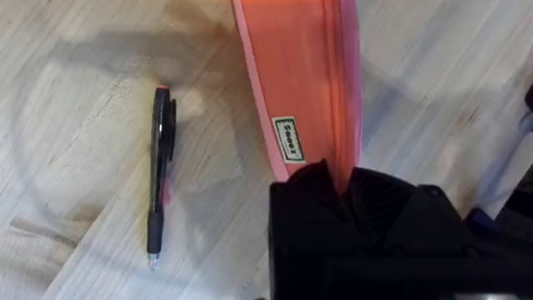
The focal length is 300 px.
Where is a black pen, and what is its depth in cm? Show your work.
Pixel: (160, 174)
Edge pixels: (157, 260), (165, 87)
Apparent size = √((165 - 157)² + (260 - 87)²) = 173 px
Actual size ≈ 13.6 cm
Distance from the camera = focal length · actual size / apparent size = 300 · 13.6 / 173 = 23.6 cm
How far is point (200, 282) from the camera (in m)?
0.261
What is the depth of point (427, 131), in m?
0.306
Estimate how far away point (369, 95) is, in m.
0.281
